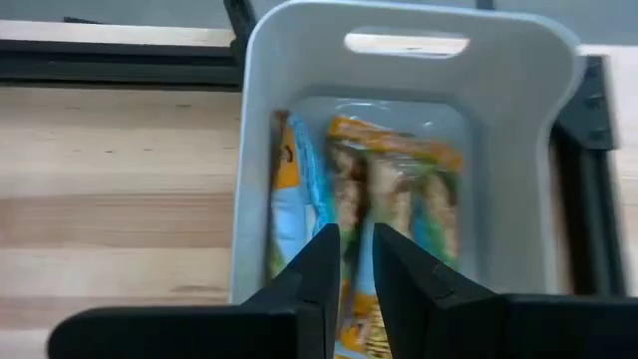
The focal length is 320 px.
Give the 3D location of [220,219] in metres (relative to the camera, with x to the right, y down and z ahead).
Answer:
(-0.056, 0.022, 0.175)

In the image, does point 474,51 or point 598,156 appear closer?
point 474,51

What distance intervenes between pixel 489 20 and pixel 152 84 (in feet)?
0.572

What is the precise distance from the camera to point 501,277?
169mm

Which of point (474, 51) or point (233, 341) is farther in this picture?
point (474, 51)

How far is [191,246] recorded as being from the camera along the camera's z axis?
0.172 meters

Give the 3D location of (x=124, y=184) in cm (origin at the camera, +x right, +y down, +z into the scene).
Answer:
(-10.8, 0.3, 17.3)

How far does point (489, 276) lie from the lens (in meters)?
0.177

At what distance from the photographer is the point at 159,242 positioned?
0.171 meters

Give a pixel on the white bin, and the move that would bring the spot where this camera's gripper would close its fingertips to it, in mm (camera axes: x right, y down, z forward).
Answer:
(503,119), offset (87, -51, 66)

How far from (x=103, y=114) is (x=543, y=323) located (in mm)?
210

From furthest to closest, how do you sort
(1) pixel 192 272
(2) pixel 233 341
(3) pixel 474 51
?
(1) pixel 192 272 → (3) pixel 474 51 → (2) pixel 233 341

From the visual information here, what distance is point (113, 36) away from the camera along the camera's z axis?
187 mm

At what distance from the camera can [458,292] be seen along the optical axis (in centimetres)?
6.1

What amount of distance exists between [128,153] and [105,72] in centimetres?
4.7

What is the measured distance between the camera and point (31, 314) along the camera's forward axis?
16.2 centimetres

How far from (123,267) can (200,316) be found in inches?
6.50

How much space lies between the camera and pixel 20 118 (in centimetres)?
17.2
